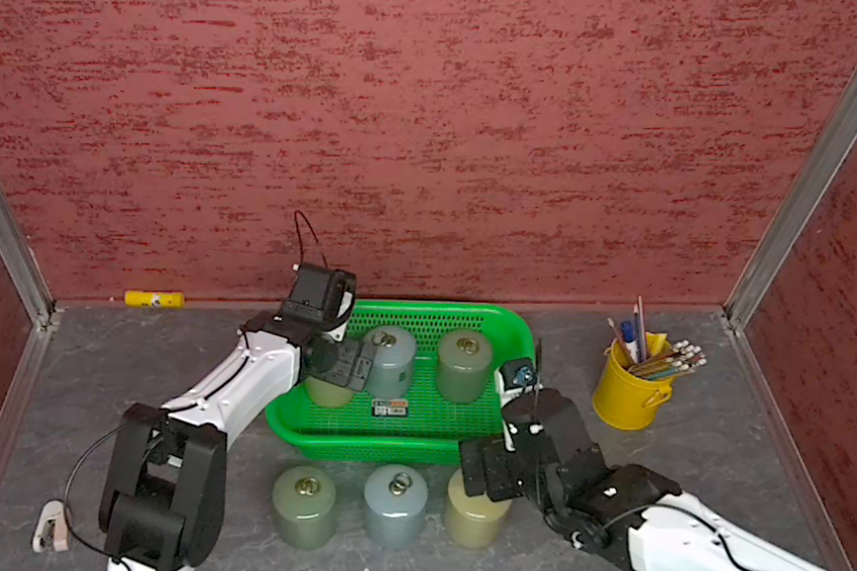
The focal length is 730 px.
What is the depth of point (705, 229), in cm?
115.3
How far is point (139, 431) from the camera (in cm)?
62.1
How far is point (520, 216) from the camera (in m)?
1.124
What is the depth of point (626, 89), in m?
0.962
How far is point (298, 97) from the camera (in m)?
0.967
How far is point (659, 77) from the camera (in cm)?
94.9
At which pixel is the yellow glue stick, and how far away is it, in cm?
(159, 299), 124.6 cm
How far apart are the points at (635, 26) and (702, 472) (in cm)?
60.2
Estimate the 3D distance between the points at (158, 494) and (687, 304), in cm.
99.9
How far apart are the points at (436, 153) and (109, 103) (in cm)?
45.2
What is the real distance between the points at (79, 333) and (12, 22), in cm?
47.4
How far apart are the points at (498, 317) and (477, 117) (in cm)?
28.6
